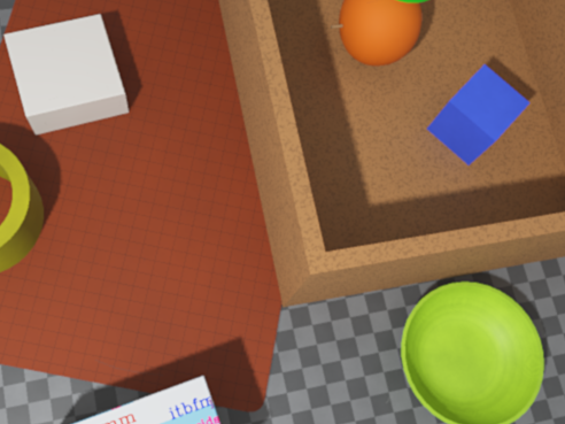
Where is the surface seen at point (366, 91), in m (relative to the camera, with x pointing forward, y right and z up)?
(0.588, 0.078, 0.111)

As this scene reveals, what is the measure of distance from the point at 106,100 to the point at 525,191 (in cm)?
38.0

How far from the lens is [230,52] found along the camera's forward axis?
0.578 metres

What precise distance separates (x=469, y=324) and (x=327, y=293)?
13.2 centimetres

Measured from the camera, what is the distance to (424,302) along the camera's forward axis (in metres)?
0.503

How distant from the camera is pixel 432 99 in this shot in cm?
59.6

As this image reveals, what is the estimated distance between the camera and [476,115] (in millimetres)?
537

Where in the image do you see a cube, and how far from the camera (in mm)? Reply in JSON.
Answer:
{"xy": [478, 115], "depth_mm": 537}

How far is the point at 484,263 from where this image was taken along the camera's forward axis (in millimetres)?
509

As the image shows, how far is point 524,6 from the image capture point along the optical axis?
62.4 centimetres

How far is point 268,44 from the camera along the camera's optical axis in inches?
17.78

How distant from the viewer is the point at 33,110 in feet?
1.634

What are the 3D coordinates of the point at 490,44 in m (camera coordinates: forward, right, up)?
(0.626, 0.201, 0.161)

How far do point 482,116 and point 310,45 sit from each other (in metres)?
0.171
